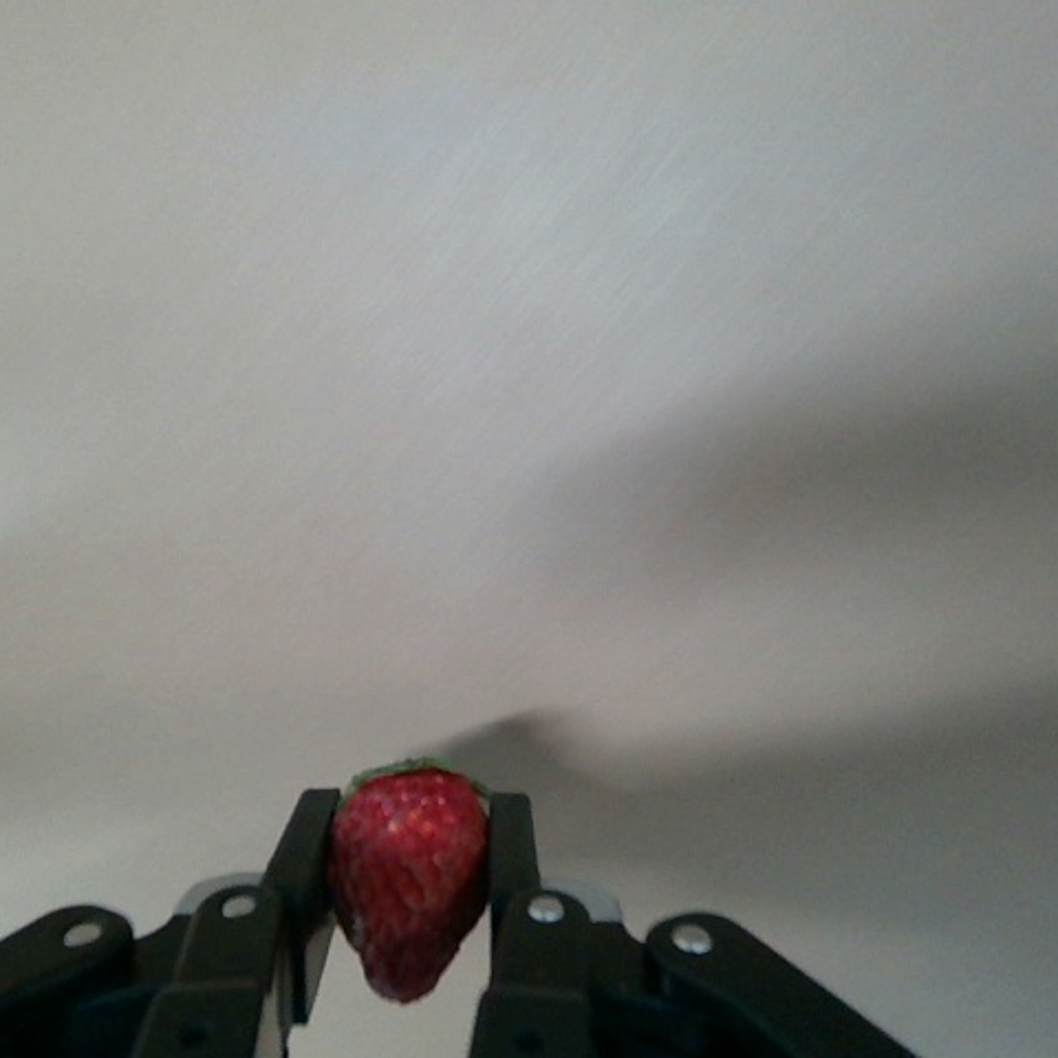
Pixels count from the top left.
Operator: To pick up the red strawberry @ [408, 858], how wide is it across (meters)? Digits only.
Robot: 0.024
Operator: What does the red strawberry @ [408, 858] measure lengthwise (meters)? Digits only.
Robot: 0.035
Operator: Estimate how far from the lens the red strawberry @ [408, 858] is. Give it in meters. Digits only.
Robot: 0.127
